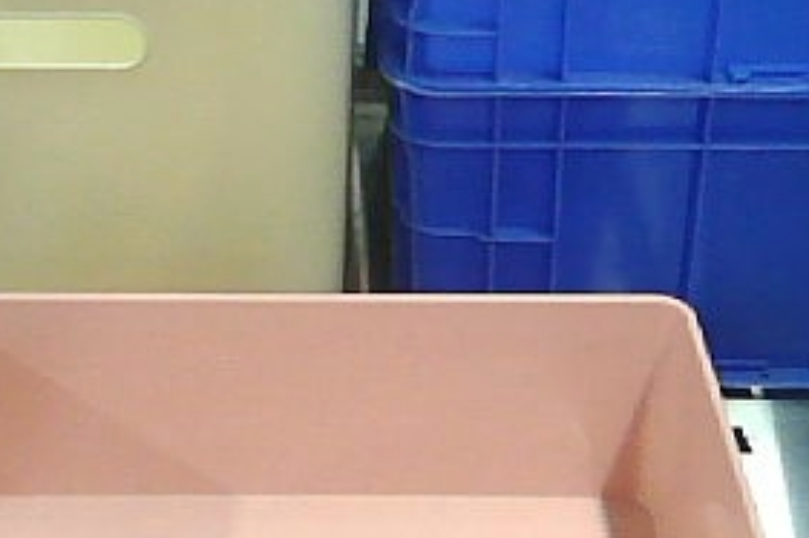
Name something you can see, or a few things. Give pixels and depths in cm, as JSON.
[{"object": "cream plastic basket", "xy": [56, 33], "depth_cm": 94.8}]
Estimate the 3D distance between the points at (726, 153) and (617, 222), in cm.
6.0
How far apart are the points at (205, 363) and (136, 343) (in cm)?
3.0
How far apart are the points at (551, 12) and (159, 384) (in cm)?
22.9
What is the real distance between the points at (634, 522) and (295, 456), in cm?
14.9
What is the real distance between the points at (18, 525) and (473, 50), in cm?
28.4
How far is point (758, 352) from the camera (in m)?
0.681
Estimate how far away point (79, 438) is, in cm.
60.9
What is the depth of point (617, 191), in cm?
64.6
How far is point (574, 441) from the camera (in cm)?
60.7
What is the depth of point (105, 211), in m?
0.620
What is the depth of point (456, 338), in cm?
58.8
